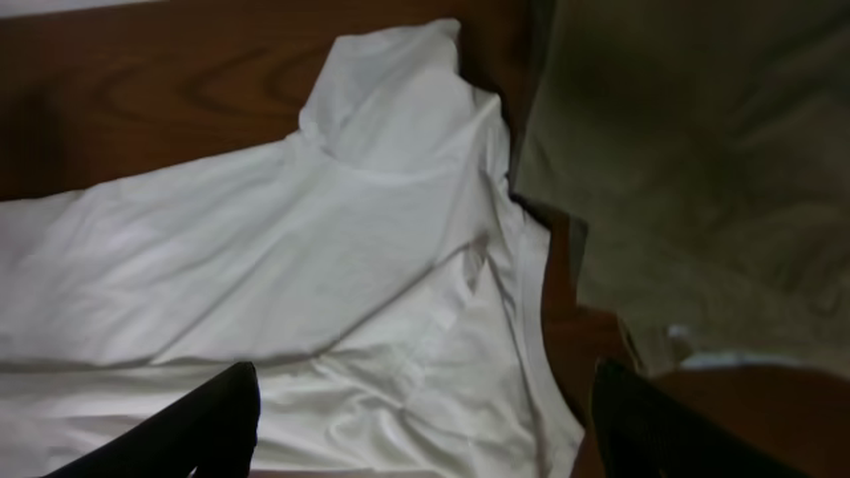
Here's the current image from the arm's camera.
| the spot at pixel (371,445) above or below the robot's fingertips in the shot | below |
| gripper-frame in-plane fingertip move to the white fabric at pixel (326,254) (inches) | left: 4 / down: 4 |
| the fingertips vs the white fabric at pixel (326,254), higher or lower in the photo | lower |
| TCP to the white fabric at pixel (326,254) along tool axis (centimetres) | 29 |
